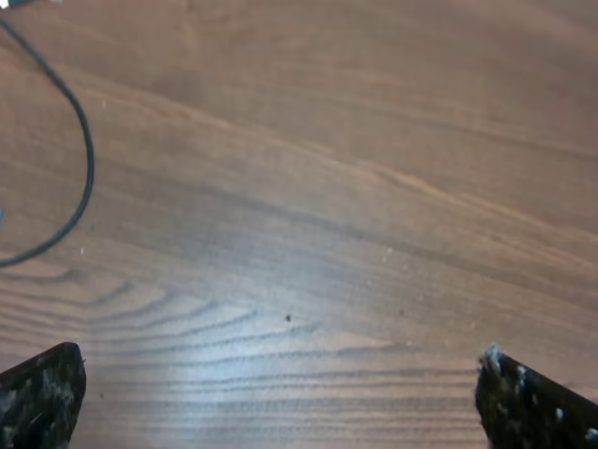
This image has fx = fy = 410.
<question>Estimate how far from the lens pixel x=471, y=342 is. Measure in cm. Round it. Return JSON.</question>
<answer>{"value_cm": 36}</answer>
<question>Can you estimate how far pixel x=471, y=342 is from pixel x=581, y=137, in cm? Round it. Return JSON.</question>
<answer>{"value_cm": 34}</answer>
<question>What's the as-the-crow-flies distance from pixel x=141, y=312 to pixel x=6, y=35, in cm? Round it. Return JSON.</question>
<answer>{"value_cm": 26}</answer>
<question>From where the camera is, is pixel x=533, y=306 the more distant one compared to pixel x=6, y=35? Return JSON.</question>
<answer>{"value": true}</answer>
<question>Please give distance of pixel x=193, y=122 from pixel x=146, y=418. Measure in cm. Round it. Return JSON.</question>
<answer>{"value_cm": 23}</answer>
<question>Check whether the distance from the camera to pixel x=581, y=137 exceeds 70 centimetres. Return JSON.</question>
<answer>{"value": false}</answer>
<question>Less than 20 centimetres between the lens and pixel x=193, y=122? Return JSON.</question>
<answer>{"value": false}</answer>
